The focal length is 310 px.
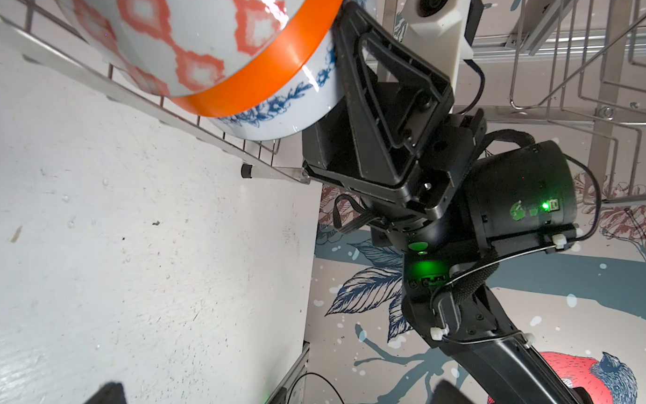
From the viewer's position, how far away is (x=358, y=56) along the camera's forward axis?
14.5cm

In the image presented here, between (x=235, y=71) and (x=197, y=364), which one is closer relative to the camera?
(x=235, y=71)

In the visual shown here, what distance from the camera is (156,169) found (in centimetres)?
22.7

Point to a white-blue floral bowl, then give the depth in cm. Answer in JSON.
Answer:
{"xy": [290, 106], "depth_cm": 13.9}

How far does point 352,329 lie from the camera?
2.728 feet

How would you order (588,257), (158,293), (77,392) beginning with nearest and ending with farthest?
(77,392), (158,293), (588,257)

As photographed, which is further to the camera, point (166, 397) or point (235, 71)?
point (166, 397)

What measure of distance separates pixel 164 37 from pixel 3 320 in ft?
0.511

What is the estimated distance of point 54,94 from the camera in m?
0.149

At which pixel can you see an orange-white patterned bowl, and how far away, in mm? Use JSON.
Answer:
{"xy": [198, 14], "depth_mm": 83}

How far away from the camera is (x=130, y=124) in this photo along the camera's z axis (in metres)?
0.199

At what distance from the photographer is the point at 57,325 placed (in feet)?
0.522

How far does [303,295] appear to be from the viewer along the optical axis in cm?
73.1

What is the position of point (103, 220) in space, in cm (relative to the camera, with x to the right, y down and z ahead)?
(-14.2, 1.1, 18.4)

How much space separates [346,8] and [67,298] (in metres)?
0.205

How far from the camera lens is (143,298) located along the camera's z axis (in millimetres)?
225

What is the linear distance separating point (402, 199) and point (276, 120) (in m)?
0.082

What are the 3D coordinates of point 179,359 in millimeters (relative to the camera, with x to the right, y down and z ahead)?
(-137, 140, 279)

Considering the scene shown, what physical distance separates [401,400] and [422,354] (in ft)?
0.405
